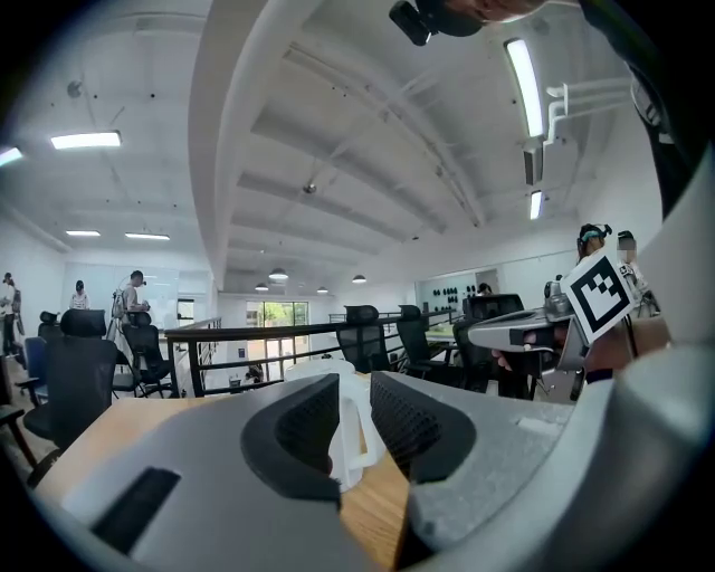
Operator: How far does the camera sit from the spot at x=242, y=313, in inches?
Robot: The spot at x=242, y=313 sits about 178.4 inches away.
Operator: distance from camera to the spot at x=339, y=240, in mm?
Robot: 4851 millimeters.
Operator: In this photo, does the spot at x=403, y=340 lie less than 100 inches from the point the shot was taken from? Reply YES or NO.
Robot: YES
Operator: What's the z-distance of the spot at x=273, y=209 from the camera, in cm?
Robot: It's about 323.6 centimeters away.
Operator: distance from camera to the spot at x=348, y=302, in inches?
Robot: About 225.4 inches.
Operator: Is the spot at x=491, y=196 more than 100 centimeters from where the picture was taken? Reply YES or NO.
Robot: YES
